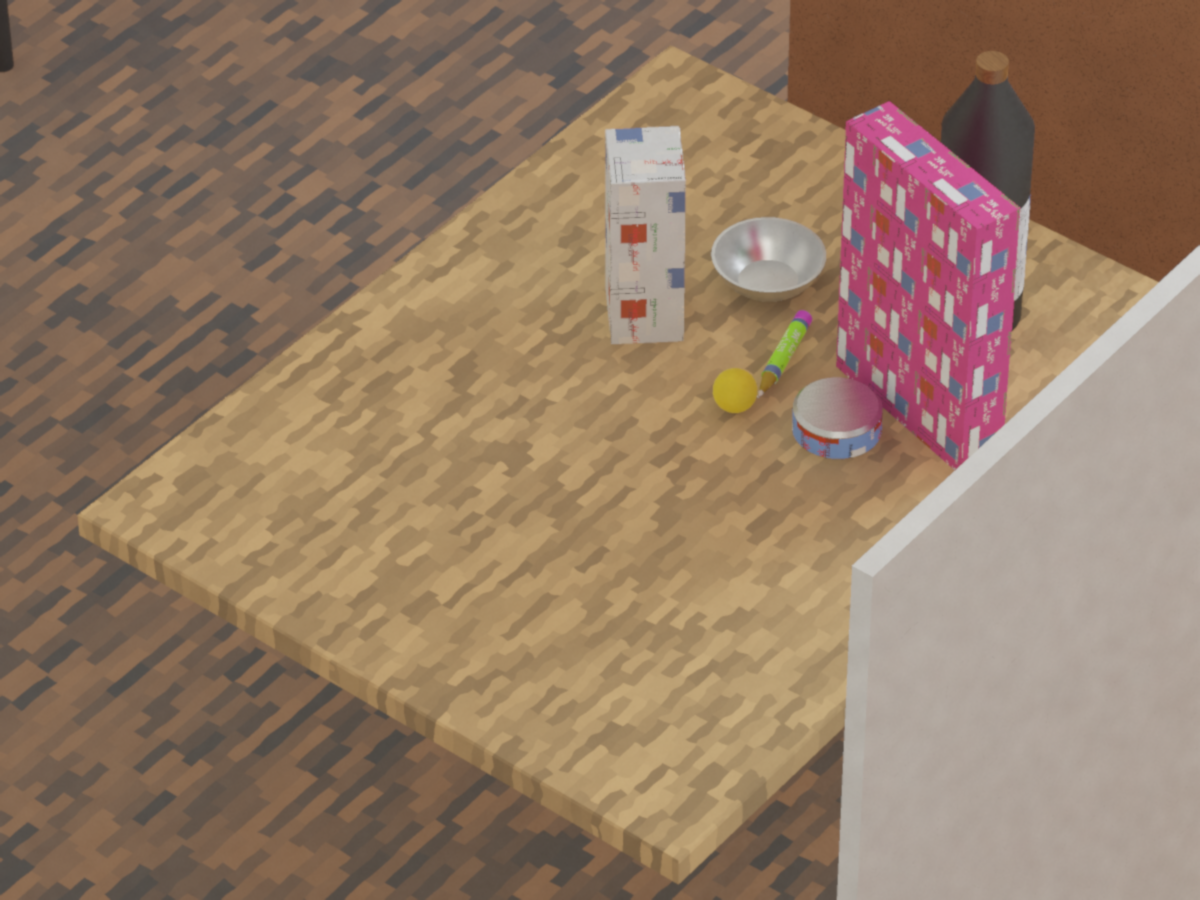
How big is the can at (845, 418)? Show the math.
True span ~ 8.4 cm
Edge pixels: (792, 415), (881, 421)
Span in the image = sqrt((881 - 792)**2 + (421 - 415)**2) = 89 px
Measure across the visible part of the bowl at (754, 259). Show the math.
True span ~ 11.0 cm
Edge pixels: (712, 259), (825, 259)
Span in the image = 825 - 712 = 113 px
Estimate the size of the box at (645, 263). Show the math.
True span ~ 21.7 cm
Edge pixels: (645, 128), (645, 342)
Span in the image = 342 - 128 = 214 px
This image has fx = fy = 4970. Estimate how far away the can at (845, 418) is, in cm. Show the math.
Depth = focal length * true span / span in the image = 4970 * 8.4 / 89 = 469.1 cm
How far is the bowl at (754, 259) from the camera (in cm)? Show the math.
Depth = focal length * true span / span in the image = 4970 * 11.0 / 113 = 483.8 cm
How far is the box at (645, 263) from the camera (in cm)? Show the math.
Depth = focal length * true span / span in the image = 4970 * 21.7 / 214 = 504.0 cm
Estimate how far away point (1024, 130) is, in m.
4.66
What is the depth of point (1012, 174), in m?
4.68
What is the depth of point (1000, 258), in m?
4.51
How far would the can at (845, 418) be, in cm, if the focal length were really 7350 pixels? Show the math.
Depth = focal length * true span / span in the image = 7350 * 8.4 / 89 = 693.7 cm
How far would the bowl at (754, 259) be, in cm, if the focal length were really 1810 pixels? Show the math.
Depth = focal length * true span / span in the image = 1810 * 11.0 / 113 = 176.2 cm
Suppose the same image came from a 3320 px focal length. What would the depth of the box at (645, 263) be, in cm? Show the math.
Depth = focal length * true span / span in the image = 3320 * 21.7 / 214 = 336.7 cm
